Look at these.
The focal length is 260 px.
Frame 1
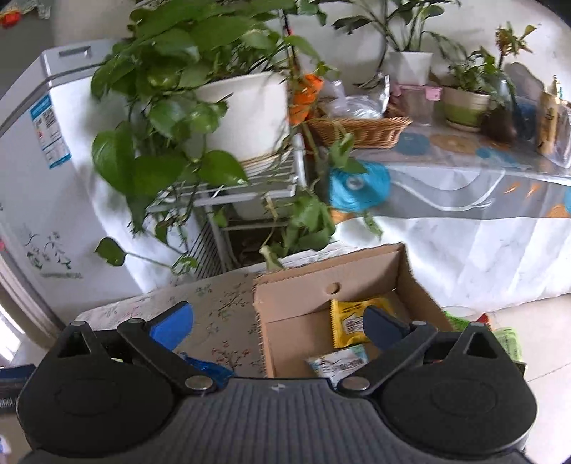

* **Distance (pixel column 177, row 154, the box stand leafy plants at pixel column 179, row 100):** 6.7 cm.
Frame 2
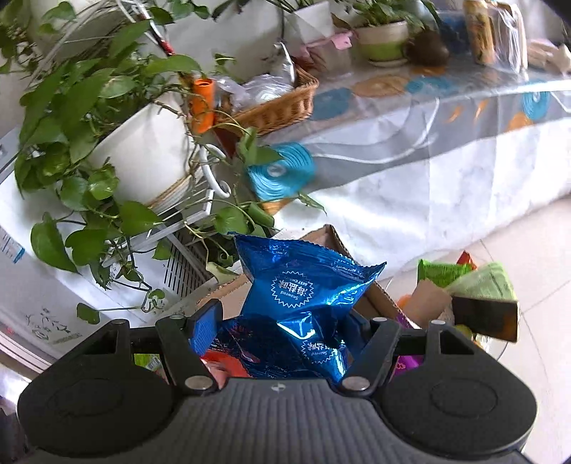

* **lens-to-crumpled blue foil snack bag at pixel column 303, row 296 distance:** 12.1 cm.
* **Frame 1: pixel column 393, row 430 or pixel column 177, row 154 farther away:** Pixel column 177, row 154.
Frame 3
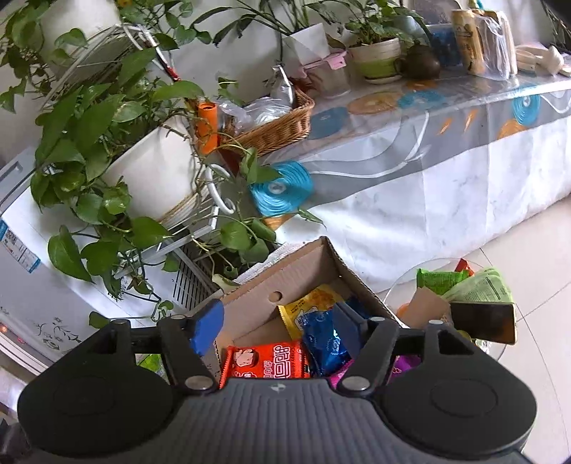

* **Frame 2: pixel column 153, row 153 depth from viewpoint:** 32.3 cm.
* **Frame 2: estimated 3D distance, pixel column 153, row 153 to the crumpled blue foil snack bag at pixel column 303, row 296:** 31.2 cm.
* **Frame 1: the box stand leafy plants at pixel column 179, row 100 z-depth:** 26.7 cm.
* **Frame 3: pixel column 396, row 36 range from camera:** 39.8 cm.
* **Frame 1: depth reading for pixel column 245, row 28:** 22.4 cm.
